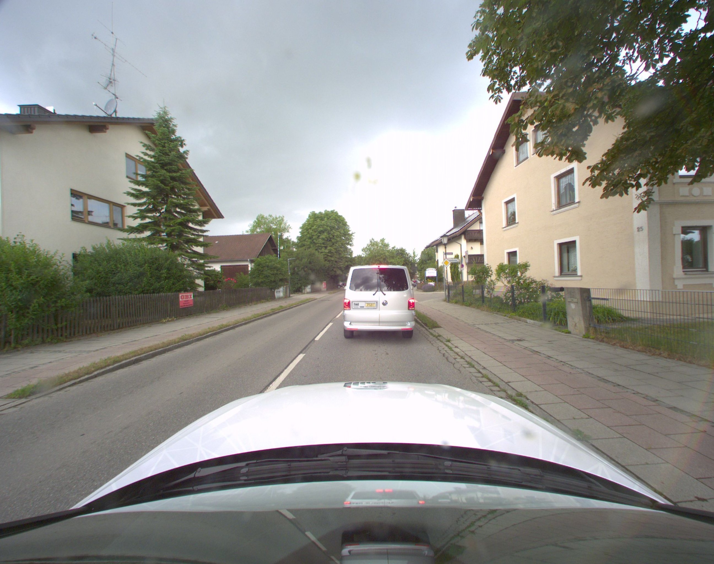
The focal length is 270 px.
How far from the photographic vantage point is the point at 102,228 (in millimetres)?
12468

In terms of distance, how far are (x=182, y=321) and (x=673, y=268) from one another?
16636 mm

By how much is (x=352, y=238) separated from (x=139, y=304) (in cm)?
4262

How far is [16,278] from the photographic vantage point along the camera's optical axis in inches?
227

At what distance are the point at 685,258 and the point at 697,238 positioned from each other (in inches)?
25.5

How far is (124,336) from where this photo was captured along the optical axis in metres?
7.63

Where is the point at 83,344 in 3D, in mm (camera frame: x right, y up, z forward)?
(-6728, -1531, 6461)

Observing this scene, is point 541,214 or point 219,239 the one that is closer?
point 541,214

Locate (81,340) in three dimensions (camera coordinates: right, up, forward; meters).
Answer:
(-7.43, -1.56, 7.08)

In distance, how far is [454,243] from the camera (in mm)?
37015

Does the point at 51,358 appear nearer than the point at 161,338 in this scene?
Yes

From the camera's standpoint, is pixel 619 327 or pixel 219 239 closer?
pixel 619 327

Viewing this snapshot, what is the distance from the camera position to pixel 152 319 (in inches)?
377

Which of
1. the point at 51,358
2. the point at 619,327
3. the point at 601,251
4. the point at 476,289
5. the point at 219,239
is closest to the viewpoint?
the point at 51,358

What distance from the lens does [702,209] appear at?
315 inches

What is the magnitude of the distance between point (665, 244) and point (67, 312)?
16.8m

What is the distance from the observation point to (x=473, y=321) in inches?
359

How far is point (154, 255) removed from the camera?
1057cm

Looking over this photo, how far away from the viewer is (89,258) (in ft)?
33.2

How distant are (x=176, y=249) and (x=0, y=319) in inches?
283

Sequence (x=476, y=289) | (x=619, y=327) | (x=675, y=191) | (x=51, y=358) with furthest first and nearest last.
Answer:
1. (x=476, y=289)
2. (x=675, y=191)
3. (x=619, y=327)
4. (x=51, y=358)

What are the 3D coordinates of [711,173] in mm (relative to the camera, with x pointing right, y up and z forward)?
(5747, 1745, 4396)

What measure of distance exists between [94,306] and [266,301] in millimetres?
12683
